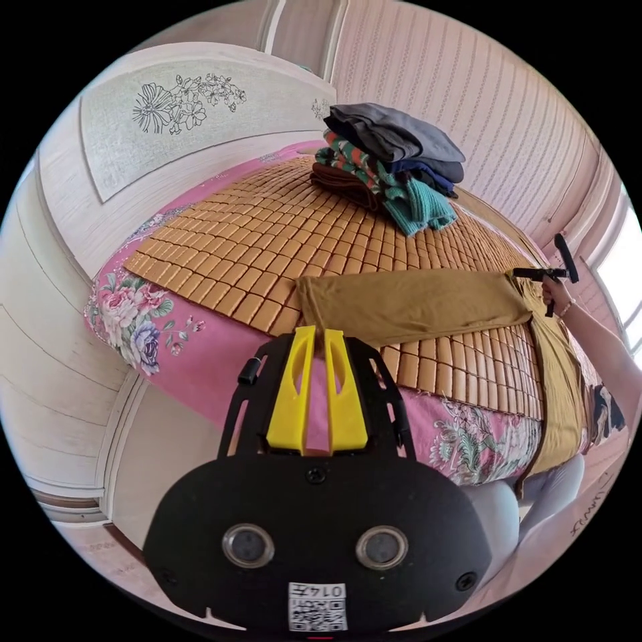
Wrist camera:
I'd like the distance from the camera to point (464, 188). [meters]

Approx. 1.186 m.

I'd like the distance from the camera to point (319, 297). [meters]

Approx. 0.244 m.

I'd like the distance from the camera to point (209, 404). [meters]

Approx. 0.167 m.

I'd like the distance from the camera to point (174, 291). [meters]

Approx. 0.216 m.

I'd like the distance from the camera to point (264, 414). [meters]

Approx. 0.068 m.

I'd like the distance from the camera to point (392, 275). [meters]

Approx. 0.285 m.

